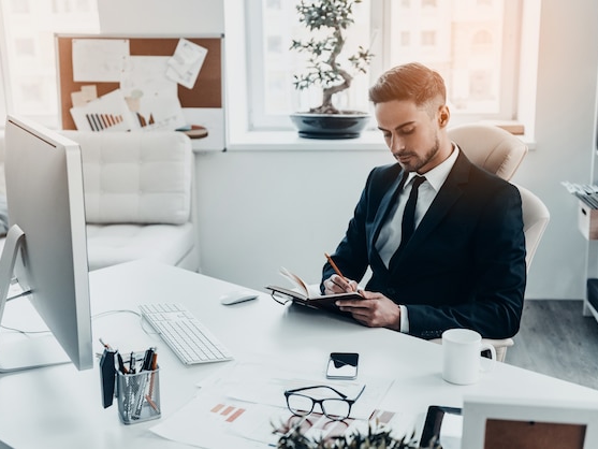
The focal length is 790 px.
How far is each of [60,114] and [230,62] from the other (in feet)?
2.76

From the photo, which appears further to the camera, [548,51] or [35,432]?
[548,51]

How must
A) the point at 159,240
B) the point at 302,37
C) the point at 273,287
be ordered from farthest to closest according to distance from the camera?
the point at 302,37 → the point at 159,240 → the point at 273,287

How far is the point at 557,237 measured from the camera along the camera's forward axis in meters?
3.69

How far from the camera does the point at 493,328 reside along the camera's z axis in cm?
191

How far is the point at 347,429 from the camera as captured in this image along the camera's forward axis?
4.39 feet

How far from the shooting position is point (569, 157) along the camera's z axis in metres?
3.61

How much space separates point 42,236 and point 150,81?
2.33 meters

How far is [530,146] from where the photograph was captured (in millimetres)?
3594

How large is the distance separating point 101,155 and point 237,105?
0.71 m

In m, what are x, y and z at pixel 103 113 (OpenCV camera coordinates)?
(-0.92, -0.52, 3.74)

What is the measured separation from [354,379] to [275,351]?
0.22 meters

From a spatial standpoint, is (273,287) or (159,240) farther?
(159,240)

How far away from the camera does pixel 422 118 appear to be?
6.71 ft

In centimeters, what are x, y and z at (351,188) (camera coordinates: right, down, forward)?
(25, -17, 371)

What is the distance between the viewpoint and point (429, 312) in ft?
6.23

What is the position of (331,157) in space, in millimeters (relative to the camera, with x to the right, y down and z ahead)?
(149, -311, 3680)

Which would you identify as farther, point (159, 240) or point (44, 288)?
point (159, 240)

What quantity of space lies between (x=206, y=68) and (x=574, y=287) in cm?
201

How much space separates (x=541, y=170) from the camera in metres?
3.63

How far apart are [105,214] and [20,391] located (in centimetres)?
209

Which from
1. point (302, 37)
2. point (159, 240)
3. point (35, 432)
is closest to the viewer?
point (35, 432)

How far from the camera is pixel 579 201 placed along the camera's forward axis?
3610 millimetres
